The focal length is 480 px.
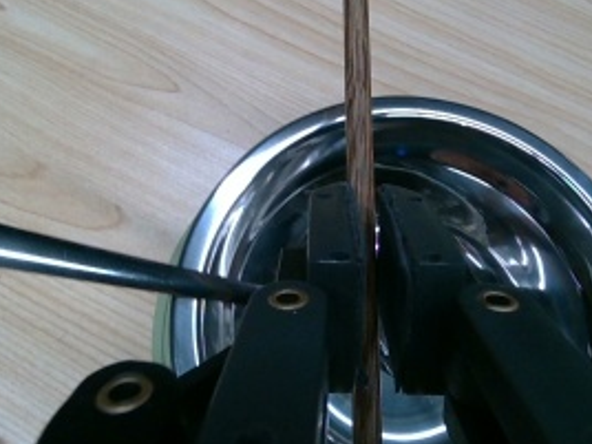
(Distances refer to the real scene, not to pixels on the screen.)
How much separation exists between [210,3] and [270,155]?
132 mm

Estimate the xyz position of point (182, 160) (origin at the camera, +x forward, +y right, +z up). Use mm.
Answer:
(207, -48, 26)

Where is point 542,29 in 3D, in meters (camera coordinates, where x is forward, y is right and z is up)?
(0.238, 0.128, 0.100)

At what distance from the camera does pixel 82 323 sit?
181 millimetres

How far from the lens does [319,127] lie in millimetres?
152

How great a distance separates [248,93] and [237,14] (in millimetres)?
49

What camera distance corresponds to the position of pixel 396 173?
6.59 inches

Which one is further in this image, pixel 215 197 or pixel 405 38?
pixel 405 38

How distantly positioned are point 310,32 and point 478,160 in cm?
11.8

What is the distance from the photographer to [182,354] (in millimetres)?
122

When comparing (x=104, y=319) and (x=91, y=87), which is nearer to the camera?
(x=104, y=319)

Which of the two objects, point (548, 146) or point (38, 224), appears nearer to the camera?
point (548, 146)

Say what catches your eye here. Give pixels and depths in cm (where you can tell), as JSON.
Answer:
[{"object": "thin brown wooden stick", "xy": [356, 87]}, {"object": "shiny round metal bowl", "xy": [564, 199], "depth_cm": 14.8}]

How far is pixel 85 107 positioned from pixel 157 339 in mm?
110

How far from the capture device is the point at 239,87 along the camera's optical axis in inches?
8.71

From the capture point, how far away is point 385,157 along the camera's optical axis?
0.164 m

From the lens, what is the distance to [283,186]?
15.5cm

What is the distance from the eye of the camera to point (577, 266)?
0.148m
